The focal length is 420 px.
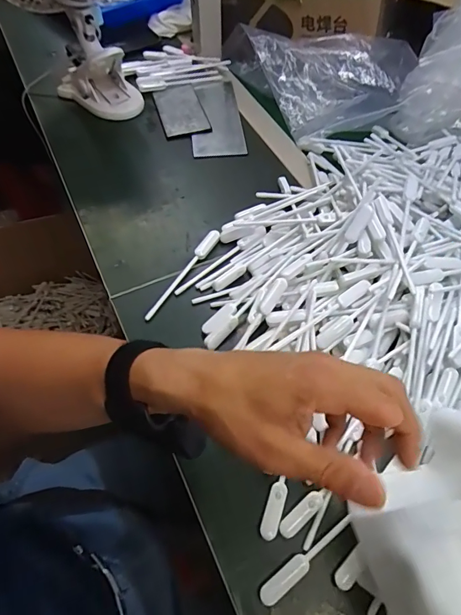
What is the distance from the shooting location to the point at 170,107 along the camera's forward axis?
664 millimetres

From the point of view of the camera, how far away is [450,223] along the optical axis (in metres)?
0.478

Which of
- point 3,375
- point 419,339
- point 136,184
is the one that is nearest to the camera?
point 3,375

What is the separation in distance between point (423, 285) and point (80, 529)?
1.538 feet

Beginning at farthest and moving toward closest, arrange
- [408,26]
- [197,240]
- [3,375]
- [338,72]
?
[408,26] → [338,72] → [197,240] → [3,375]

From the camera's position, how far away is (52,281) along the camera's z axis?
1125 millimetres

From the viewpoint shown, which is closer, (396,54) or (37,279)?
(396,54)

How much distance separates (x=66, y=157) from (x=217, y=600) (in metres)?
0.623

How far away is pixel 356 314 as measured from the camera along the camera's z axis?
0.425 metres

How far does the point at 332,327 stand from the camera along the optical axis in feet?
1.397

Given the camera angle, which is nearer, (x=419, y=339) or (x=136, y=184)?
(x=419, y=339)

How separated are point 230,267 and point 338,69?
0.406 metres

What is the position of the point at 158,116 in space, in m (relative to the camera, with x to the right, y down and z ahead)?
(-0.110, -0.295, 0.641)

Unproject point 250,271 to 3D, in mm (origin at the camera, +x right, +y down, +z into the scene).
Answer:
(24, -42, 487)

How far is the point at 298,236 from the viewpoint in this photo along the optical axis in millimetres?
498

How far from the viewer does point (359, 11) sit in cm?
64.0

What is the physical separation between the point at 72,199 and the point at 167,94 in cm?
26.2

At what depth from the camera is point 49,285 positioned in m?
1.128

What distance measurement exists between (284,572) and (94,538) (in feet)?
0.865

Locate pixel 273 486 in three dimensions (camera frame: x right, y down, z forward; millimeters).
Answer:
(38, 155, 369)

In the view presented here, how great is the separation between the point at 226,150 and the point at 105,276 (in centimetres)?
26.8

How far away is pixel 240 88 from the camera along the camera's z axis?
704 millimetres

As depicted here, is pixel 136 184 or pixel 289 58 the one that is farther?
pixel 289 58
